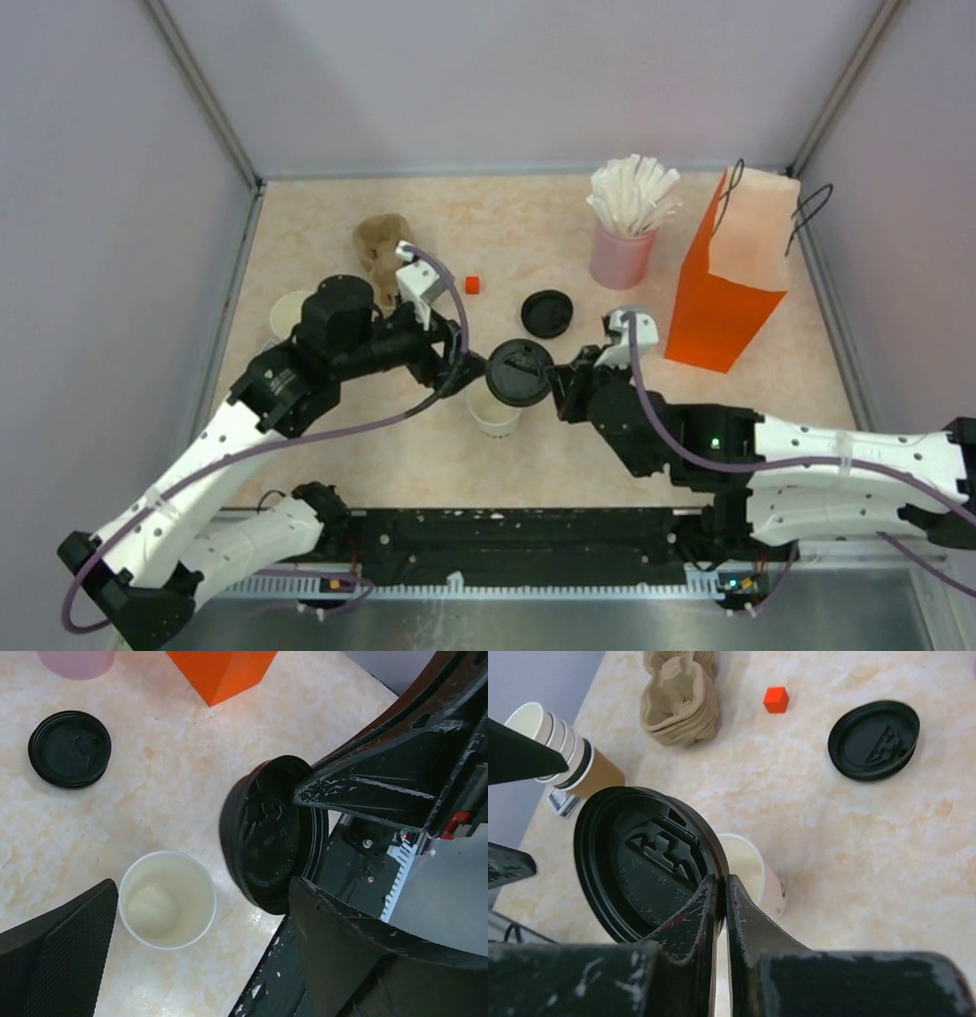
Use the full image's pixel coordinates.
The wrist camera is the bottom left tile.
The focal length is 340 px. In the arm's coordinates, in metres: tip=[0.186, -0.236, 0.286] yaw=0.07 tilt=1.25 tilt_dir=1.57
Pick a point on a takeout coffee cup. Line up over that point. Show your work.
Takeout coffee cup: at (167, 899)
Going straight down, the gripper lands at: (147, 940)
Gap right in the picture ≈ 0.021 m
Gap up in the picture ≈ 0.050 m
Picture right, in the arm's axes = (cos(yaw), sin(yaw)) = (cos(0.07), sin(0.07)) = (0.998, 0.070)
Picture up, in the arm's axes = (-sin(yaw), cos(yaw)) = (-0.070, 0.998)
Move = gap right * picture right + gap up * picture up = 0.021 * (0.998, 0.070) + 0.050 * (-0.070, 0.998) = (0.017, 0.051) m
Goal = tip + move = (0.186, -0.236) + (0.017, 0.051) = (0.203, -0.185) m
Distance to move = sqrt(0.017^2 + 0.051^2) = 0.054 m
Already lined up (within 0.02 m)? 0.054 >= 0.02, so no
